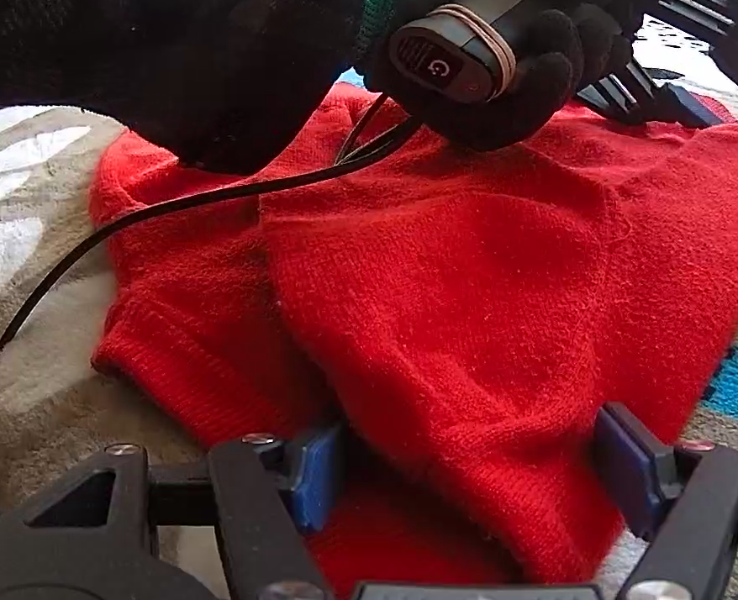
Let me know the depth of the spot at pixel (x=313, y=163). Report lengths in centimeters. About 28.8cm
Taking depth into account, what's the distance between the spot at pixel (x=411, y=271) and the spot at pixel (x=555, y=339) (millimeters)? About 47mm
